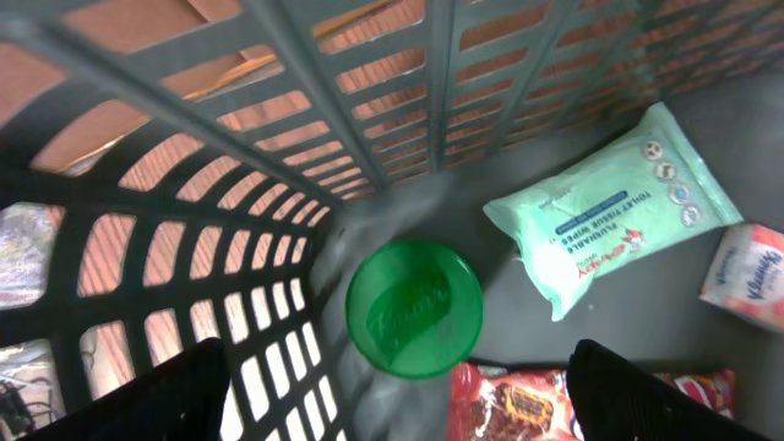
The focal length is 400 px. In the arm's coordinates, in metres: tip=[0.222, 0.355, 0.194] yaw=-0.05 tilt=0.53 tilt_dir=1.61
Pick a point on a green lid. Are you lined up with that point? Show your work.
Green lid: pixel (414, 289)
Spot straight below the gripper: (402, 308)
Gap right in the picture ≈ 0.007 m
Gap up in the picture ≈ 0.008 m
Picture right, in the arm's axes = (cos(yaw), sin(yaw)) = (cos(-0.05), sin(-0.05)) = (0.999, -0.050)
Picture up, in the arm's axes = (-sin(yaw), cos(yaw)) = (0.050, 0.999)
Move = gap right × picture right + gap up × picture up = 0.007 × (0.999, -0.050) + 0.008 × (0.050, 0.999) = (0.007, 0.008) m
New position = tip + move = (0.222, 0.355) + (0.007, 0.008) = (0.229, 0.363) m
Distance to move = √(0.007² + 0.008²) = 0.011 m
Lined up (within 0.02 m)? 0.011 < 0.02, so yes
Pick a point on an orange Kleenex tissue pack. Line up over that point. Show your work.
Orange Kleenex tissue pack: pixel (744, 282)
Spot straight below the gripper: (402, 308)
Gap right in the picture ≈ 0.203 m
Gap up in the picture ≈ 0.008 m
Picture right, in the arm's axes = (cos(yaw), sin(yaw)) = (cos(-0.05), sin(-0.05)) = (0.999, -0.050)
Picture up, in the arm's axes = (-sin(yaw), cos(yaw)) = (0.050, 0.999)
Move = gap right × picture right + gap up × picture up = 0.203 × (0.999, -0.050) + 0.008 × (0.050, 0.999) = (0.203, -0.002) m
New position = tip + move = (0.222, 0.355) + (0.203, -0.002) = (0.425, 0.353) m
Distance to move = √(0.203² + (-0.002)²) = 0.203 m
Already lined up (within 0.02 m)? 0.203 ≥ 0.02, so no
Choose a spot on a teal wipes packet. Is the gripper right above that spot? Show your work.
Teal wipes packet: pixel (638, 197)
Spot straight below the gripper: (402, 308)
Gap right in the picture ≈ 0.140 m
Gap up in the picture ≈ 0.059 m
Picture right, in the arm's axes = (cos(yaw), sin(yaw)) = (cos(-0.05), sin(-0.05)) = (0.999, -0.050)
Picture up, in the arm's axes = (-sin(yaw), cos(yaw)) = (0.050, 0.999)
Move = gap right × picture right + gap up × picture up = 0.140 × (0.999, -0.050) + 0.059 × (0.050, 0.999) = (0.143, 0.052) m
New position = tip + move = (0.222, 0.355) + (0.143, 0.052) = (0.365, 0.407) m
Distance to move = √(0.143² + 0.052²) = 0.152 m
Lined up (within 0.02 m)? 0.152 ≥ 0.02, so no
